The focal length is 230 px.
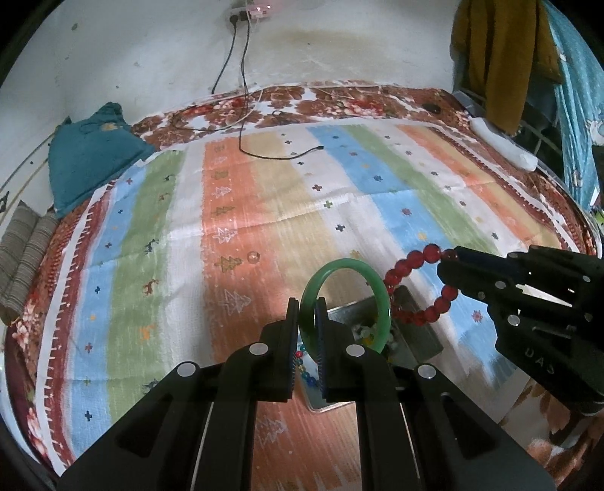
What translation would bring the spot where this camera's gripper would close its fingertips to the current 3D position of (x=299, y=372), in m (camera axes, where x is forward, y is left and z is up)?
(0.098, 0.006, -0.100)

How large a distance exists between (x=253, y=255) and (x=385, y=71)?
1138 mm

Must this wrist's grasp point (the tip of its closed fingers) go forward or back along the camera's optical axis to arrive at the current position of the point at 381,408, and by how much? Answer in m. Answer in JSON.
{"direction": "back", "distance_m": 0.080}

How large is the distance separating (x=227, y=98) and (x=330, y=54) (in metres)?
0.499

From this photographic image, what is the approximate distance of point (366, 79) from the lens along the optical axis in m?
0.883

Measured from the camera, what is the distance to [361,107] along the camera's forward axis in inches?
31.29

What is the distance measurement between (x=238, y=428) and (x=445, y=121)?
1209 millimetres

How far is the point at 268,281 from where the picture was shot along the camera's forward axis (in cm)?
31.3

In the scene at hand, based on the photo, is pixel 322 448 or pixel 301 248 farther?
pixel 301 248

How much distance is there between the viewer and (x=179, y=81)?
26.79 inches

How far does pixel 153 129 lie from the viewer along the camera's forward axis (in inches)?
26.42

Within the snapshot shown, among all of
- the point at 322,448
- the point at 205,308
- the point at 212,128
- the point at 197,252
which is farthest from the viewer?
the point at 212,128

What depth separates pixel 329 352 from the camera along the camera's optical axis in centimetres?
8.1

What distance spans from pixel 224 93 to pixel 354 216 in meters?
0.837

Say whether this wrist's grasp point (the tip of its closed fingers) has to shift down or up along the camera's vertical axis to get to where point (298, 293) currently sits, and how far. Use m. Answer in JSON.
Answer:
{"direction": "down", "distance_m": 0.024}

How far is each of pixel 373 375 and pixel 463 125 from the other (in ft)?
4.022

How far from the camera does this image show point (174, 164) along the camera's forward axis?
1.731ft

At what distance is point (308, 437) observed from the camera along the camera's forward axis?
0.181 m

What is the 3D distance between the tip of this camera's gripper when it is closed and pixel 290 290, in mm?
177

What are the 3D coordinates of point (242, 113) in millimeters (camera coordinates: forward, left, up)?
(722, 232, 493)

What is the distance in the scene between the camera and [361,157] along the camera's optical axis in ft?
1.779

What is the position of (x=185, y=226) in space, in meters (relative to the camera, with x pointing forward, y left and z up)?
(0.376, 0.215, 0.040)

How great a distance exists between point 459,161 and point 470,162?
0.180ft

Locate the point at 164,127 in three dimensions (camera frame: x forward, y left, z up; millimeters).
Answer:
(684, 546, 471)

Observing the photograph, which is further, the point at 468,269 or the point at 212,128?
the point at 212,128

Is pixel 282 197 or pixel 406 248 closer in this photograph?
pixel 406 248

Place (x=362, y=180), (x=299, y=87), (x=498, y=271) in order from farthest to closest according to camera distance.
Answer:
(x=299, y=87) → (x=362, y=180) → (x=498, y=271)
